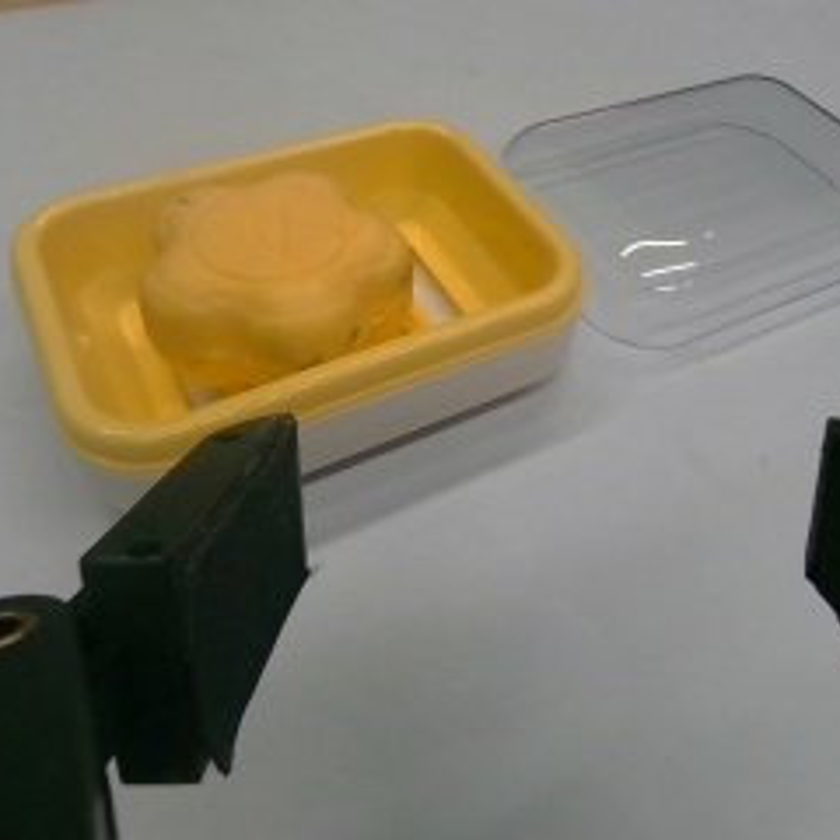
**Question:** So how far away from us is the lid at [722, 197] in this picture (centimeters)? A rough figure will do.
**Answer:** 28cm

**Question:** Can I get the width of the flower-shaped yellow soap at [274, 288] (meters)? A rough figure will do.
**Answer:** 0.06m

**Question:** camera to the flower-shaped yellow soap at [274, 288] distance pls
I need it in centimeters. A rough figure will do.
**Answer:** 17cm

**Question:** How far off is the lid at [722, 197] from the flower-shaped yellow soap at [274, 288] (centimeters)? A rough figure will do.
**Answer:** 18cm

